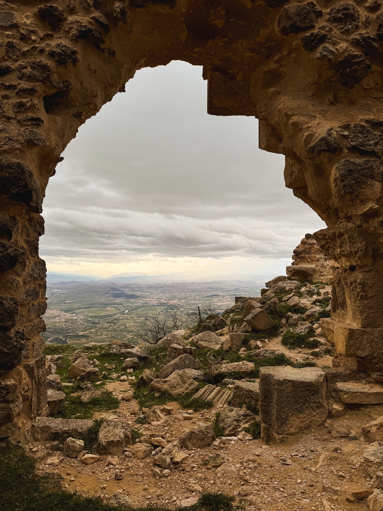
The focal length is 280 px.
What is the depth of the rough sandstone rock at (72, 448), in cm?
329.1
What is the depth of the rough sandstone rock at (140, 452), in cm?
350.2
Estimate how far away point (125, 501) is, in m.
2.584
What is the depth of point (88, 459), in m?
3.219
